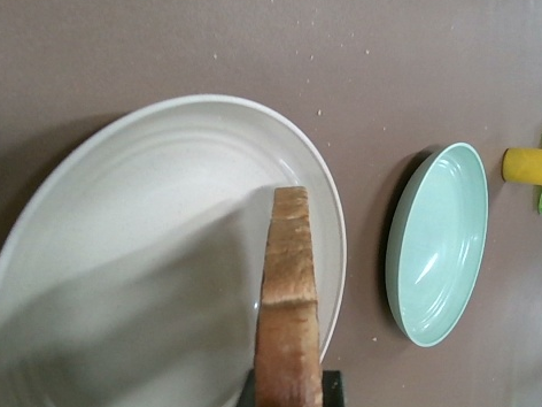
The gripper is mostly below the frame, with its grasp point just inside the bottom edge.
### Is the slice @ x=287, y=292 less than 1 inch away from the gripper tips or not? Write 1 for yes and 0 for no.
0

